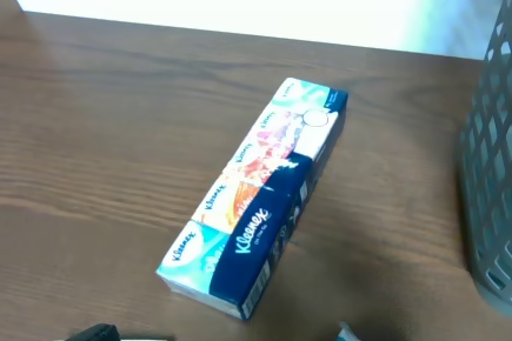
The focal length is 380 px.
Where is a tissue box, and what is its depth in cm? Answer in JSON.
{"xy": [223, 256], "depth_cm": 30.5}
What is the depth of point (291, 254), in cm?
36.7
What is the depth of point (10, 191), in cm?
40.4
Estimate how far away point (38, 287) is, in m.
0.344
